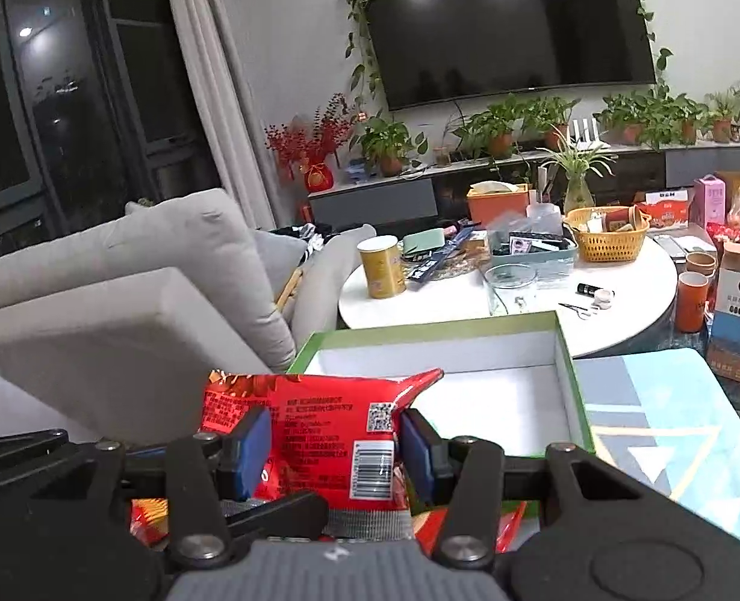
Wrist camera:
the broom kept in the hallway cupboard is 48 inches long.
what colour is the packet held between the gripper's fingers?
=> the packet is red.
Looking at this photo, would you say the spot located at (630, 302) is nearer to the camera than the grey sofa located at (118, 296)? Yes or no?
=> No
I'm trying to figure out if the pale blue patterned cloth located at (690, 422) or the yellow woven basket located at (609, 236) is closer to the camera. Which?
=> pale blue patterned cloth
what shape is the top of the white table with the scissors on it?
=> the tabletop is rounded.
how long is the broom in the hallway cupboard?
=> 48 inches
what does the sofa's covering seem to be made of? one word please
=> fabric
